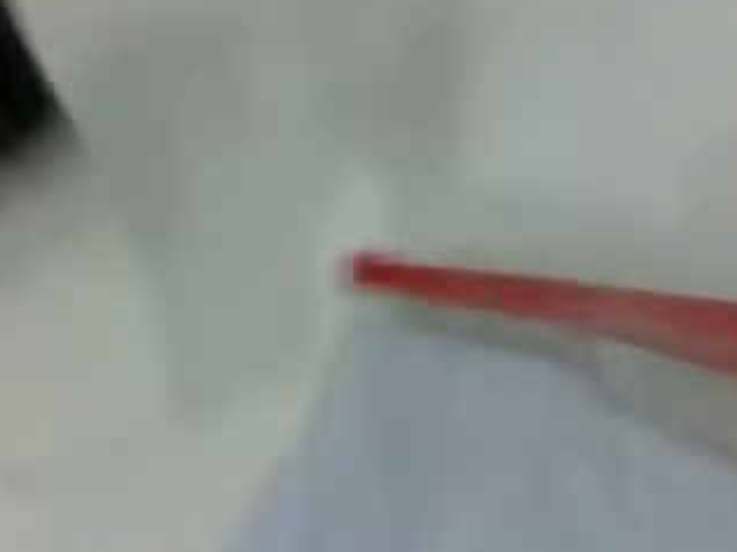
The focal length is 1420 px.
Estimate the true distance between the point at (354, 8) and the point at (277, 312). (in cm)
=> About 12.5 centimetres.
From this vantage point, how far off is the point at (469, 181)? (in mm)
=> 417 millimetres or so.
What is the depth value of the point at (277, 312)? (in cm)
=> It's about 42.3 centimetres away.
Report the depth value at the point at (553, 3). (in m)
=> 0.445 metres, roughly.
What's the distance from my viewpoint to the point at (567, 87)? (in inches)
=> Depth: 16.6 inches.
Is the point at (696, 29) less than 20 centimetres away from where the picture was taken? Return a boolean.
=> False
